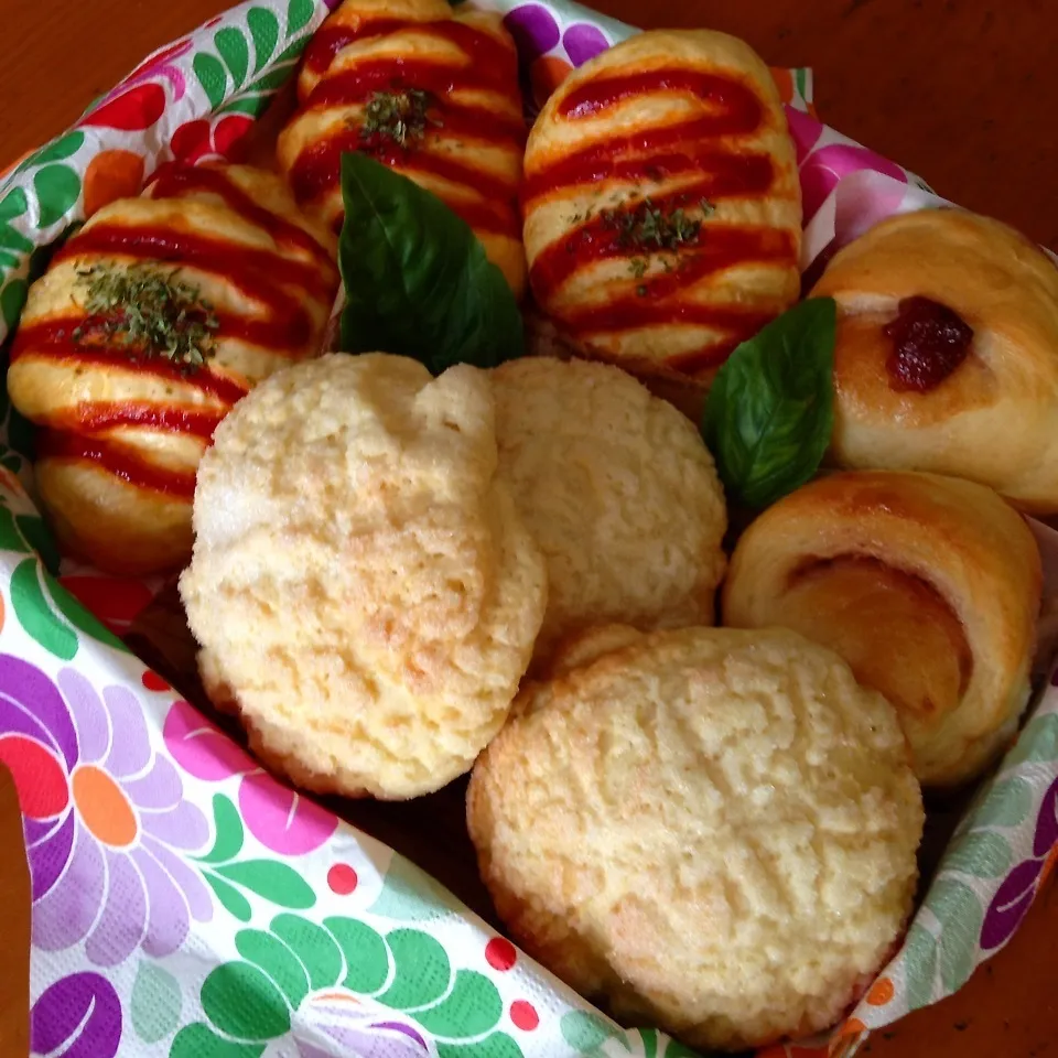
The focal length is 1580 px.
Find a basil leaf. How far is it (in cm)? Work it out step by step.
Location: (418, 277)
Endpoints: (343, 155), (486, 365)
Apparent size = √((486 - 343)² + (365 - 155)²) = 254 px
Actual size ≈ 5.7 cm
Depth = focal length × actual size / apparent size = 1580 × 5.7 / 254 = 35.5 cm
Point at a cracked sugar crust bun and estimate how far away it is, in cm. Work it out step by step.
Location: (363, 575)
Endpoints: (349, 357), (379, 797)
Apparent size = √((379 - 349)² + (797 - 357)²) = 441 px
Actual size ≈ 8.4 cm
Depth = focal length × actual size / apparent size = 1580 × 8.4 / 441 = 30.1 cm
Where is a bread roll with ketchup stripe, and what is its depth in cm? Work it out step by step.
Location: (143, 390)
Endpoints: (61, 539), (256, 172)
Apparent size = √((256 - 61)² + (539 - 172)²) = 416 px
Actual size ≈ 9.0 cm
Depth = focal length × actual size / apparent size = 1580 × 9.0 / 416 = 34.2 cm
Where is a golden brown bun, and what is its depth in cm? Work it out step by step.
Location: (702, 830)
Endpoints: (487, 751), (910, 906)
Apparent size = √((910 - 487)² + (906 - 751)²) = 451 px
Actual size ≈ 8.5 cm
Depth = focal length × actual size / apparent size = 1580 × 8.5 / 451 = 29.8 cm
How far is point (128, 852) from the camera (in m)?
0.328
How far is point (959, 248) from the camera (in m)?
0.355
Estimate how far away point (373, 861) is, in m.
0.299
